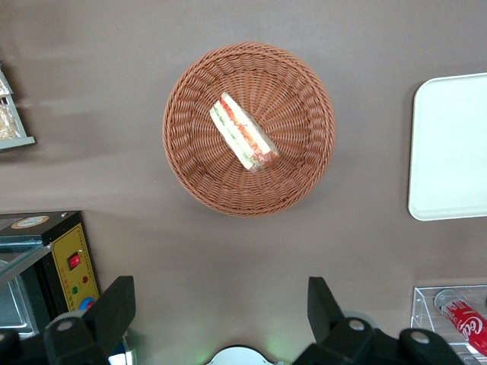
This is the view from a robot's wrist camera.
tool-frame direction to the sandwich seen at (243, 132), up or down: up
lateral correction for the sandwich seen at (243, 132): right
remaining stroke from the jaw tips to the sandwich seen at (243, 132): 30.9 cm
